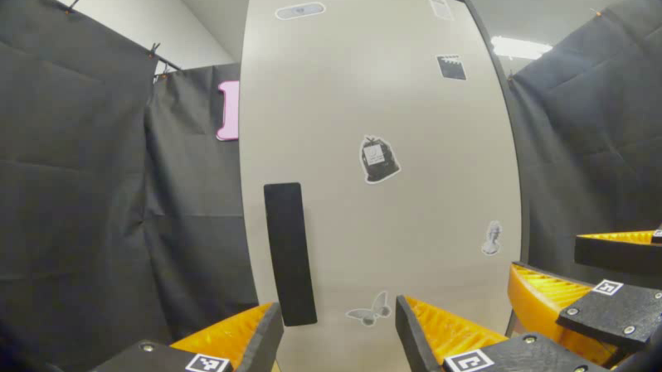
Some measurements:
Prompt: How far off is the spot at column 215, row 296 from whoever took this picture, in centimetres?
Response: 93.3

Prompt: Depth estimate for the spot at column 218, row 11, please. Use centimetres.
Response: 181.0

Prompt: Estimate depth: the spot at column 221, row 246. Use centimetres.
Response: 96.5

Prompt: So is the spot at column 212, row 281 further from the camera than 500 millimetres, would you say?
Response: yes

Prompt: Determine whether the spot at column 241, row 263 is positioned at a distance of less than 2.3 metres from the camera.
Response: yes

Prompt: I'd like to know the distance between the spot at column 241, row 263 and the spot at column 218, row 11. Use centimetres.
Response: 245.5

